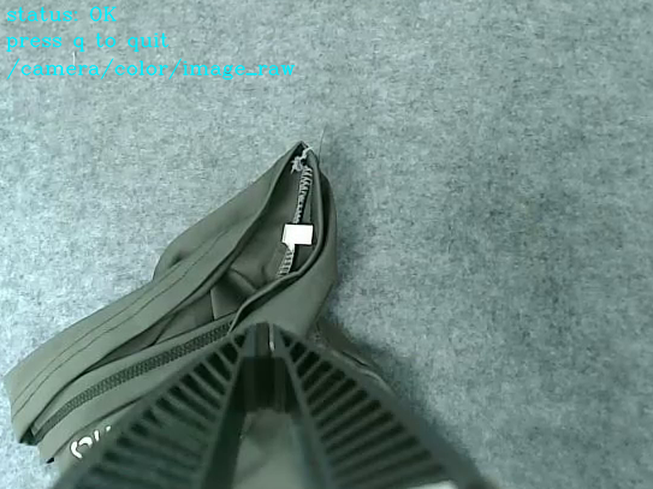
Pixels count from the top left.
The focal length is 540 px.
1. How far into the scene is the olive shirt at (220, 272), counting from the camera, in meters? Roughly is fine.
roughly 0.28 m
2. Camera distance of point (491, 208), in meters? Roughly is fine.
roughly 0.33 m
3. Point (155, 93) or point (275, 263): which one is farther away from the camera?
point (155, 93)
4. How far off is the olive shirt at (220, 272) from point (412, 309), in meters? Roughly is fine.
roughly 0.11 m
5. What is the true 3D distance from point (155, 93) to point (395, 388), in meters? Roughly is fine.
roughly 0.25 m
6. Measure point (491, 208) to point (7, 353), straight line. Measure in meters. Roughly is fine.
roughly 0.31 m
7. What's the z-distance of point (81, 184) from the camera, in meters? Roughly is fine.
roughly 0.36 m
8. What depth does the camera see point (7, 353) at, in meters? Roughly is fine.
roughly 0.34 m
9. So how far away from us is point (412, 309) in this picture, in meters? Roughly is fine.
roughly 0.32 m
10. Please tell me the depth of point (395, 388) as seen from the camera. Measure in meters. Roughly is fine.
roughly 0.31 m
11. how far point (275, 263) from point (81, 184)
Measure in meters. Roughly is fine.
roughly 0.16 m
